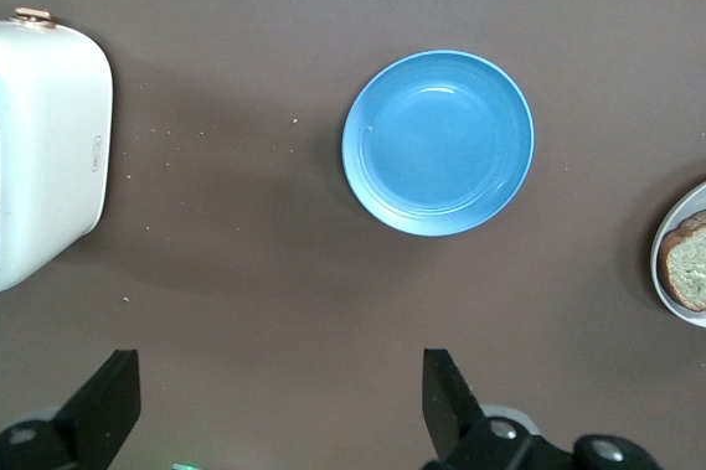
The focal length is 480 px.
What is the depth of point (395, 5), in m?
0.486
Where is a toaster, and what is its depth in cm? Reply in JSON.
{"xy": [15, 92], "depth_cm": 35.7}
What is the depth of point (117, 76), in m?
0.513
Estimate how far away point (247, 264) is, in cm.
57.3
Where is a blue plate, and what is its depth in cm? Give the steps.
Pixel: (439, 135)
Edges: (343, 143), (532, 143)
Size in pixels = 532 - 343 = 189 px
Physical size ~ 19.6 cm
Depth = focal length * physical size / size in pixels = 480 * 19.6 / 189 = 49.8 cm
